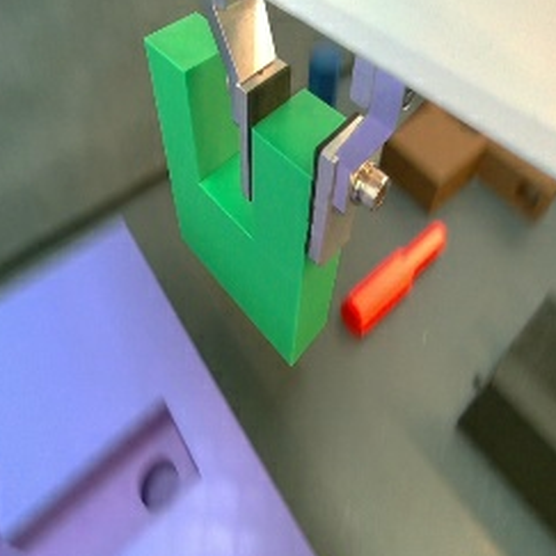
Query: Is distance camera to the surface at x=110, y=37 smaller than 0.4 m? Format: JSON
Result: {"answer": true}
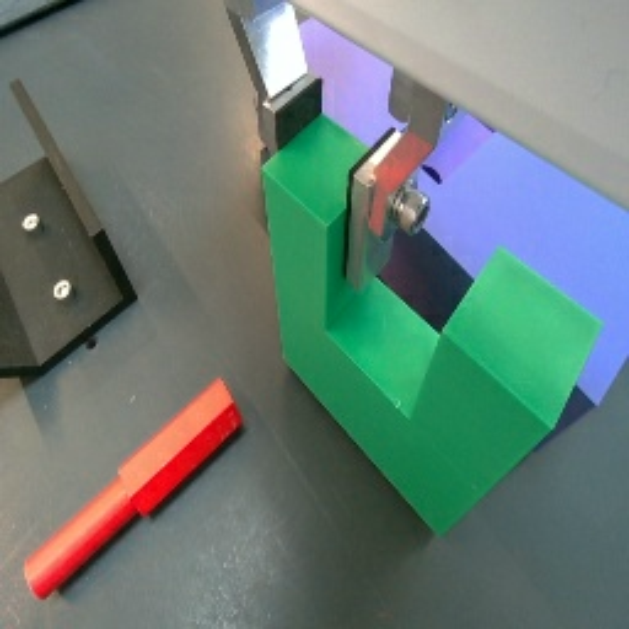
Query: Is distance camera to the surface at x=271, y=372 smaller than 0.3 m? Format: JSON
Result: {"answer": true}
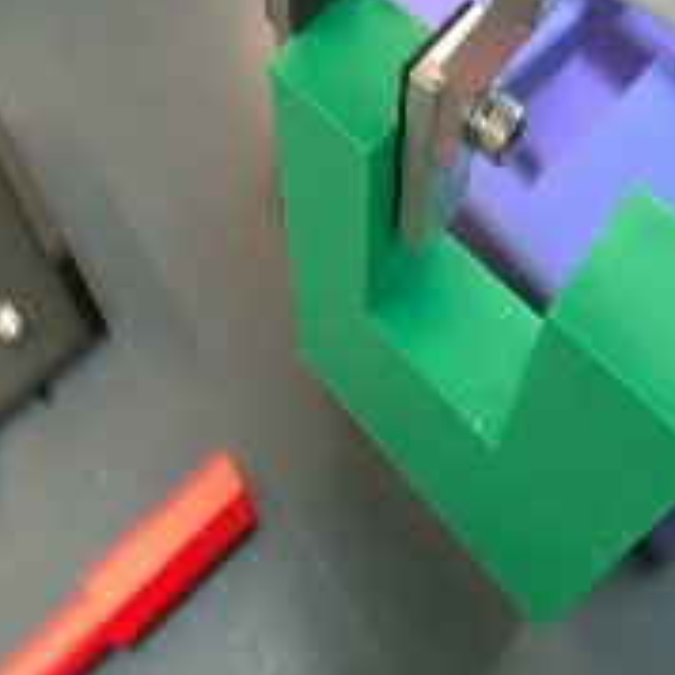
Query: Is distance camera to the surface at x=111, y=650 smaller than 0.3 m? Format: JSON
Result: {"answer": true}
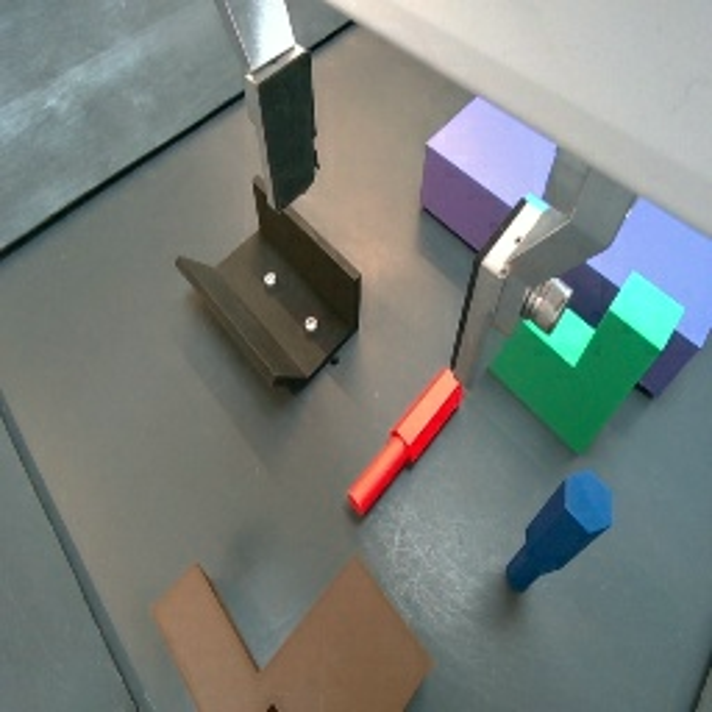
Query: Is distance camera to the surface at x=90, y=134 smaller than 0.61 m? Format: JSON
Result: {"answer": true}
